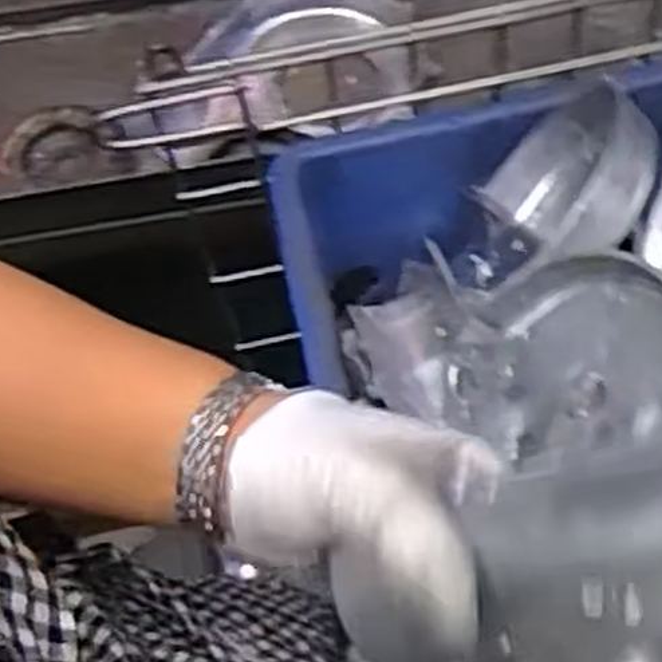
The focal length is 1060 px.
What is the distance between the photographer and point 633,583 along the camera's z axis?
0.226 metres

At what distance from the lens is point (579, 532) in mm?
235

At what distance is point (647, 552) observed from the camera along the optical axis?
0.719 feet

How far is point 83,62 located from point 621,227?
1.673 feet

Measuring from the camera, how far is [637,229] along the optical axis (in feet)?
1.743

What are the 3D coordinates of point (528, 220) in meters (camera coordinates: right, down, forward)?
(0.123, -0.067, 0.651)

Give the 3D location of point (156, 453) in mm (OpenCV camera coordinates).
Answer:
(-54, 40, 344)

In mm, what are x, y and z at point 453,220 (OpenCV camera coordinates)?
(84, -74, 720)

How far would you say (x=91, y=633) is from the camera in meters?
0.390

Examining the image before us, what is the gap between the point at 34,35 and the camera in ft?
2.901

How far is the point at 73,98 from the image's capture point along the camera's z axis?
85.9 cm

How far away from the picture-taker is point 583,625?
244mm

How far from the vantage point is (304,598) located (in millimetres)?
558
